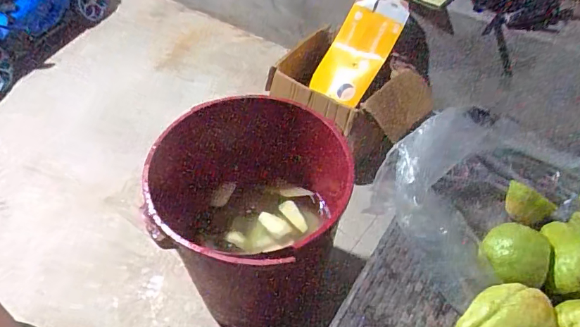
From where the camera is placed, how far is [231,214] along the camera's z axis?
1218 millimetres

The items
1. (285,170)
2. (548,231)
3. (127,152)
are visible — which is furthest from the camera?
(127,152)

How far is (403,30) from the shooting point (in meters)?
1.52

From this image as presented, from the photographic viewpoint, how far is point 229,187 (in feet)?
4.05

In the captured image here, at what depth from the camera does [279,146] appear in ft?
3.75

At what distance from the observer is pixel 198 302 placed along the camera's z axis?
1.28 meters

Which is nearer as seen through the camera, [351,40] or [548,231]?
[548,231]

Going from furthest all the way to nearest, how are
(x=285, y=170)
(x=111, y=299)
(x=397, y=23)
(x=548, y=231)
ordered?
(x=397, y=23)
(x=111, y=299)
(x=285, y=170)
(x=548, y=231)

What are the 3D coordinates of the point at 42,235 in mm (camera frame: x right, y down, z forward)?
(-846, 247, 1466)

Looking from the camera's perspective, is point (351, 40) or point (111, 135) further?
point (111, 135)

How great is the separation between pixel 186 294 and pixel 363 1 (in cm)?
117.5

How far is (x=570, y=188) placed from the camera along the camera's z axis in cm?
65.3

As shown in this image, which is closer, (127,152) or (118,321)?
(118,321)

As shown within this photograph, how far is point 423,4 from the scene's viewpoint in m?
1.46

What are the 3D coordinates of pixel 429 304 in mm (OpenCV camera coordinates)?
(178, 180, 548)

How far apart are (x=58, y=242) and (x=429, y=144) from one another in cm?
132.2

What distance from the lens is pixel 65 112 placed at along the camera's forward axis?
188.8 centimetres

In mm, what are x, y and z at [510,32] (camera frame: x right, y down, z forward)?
(713, -424, 1384)

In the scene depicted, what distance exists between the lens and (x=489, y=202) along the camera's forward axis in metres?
0.64

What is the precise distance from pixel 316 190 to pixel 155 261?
58.4cm

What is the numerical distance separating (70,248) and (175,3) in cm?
143.9

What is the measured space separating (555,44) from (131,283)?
149.5cm

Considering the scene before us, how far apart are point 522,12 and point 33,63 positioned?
5.917 feet
